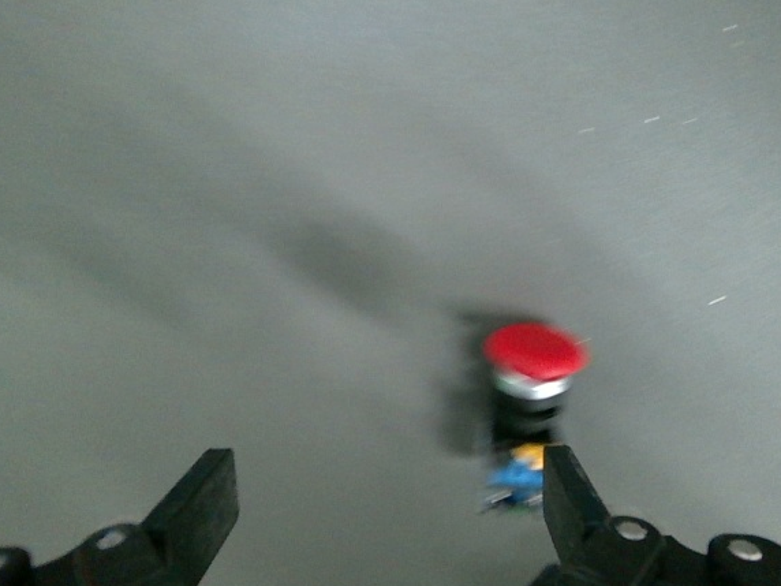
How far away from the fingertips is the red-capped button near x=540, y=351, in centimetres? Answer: 8
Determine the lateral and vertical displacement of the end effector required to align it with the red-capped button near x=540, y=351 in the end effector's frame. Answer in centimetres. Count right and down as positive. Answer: (6, -3)
